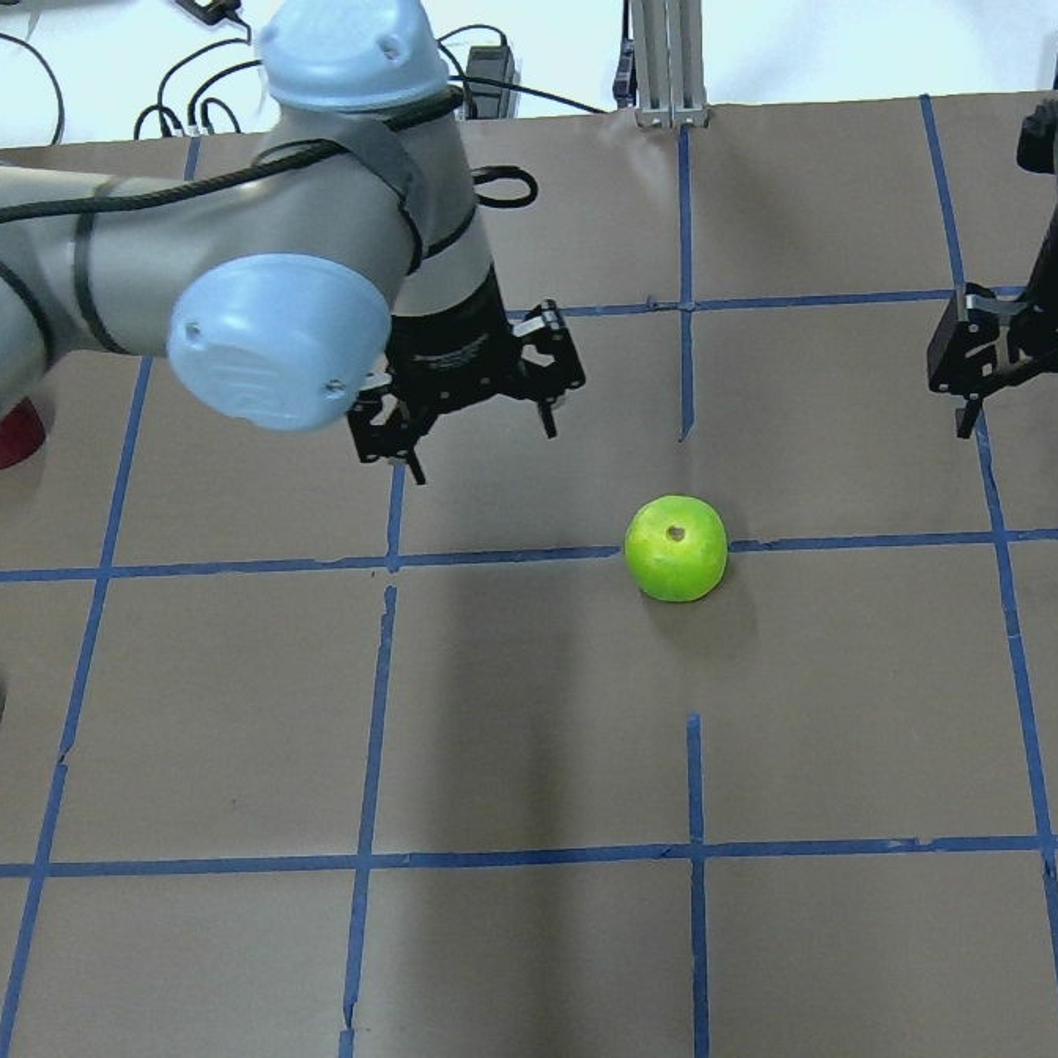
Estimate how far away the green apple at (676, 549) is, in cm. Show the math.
Endpoints: (624, 549), (729, 549)
True size: about 7.9 cm
Size in pixels = 729 - 624 = 105 px
Focal length: about 1100 px
Depth = focal length * true size / size in pixels = 1100 * 7.9 / 105 = 82.8 cm
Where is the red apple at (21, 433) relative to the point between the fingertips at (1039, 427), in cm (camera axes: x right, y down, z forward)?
-77.7, -3.2, 29.8
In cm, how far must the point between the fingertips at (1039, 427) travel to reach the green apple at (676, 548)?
28.0
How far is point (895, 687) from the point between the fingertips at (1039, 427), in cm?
25.3
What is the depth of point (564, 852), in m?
0.793
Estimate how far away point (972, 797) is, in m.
0.790
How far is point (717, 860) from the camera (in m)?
0.779
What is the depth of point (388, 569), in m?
0.892
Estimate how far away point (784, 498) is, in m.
0.898
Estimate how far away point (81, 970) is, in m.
0.773
